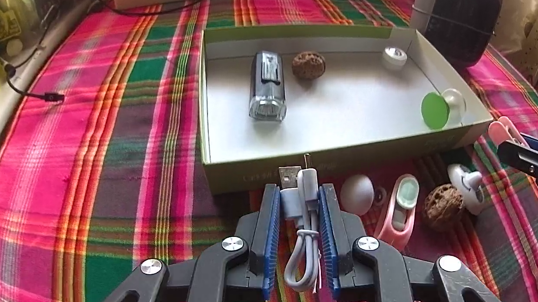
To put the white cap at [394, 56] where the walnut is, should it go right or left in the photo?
left
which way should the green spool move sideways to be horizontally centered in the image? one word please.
left
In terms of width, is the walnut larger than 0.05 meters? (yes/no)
no
